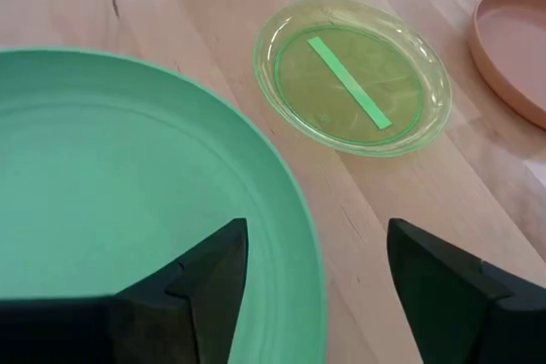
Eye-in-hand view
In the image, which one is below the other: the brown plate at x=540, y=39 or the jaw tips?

the jaw tips

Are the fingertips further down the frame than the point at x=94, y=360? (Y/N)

N

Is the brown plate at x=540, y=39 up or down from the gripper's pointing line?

up

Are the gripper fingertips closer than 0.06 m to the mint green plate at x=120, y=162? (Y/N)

N

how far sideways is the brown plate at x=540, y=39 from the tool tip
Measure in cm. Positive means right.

25

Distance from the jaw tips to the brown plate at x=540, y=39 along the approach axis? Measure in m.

0.27

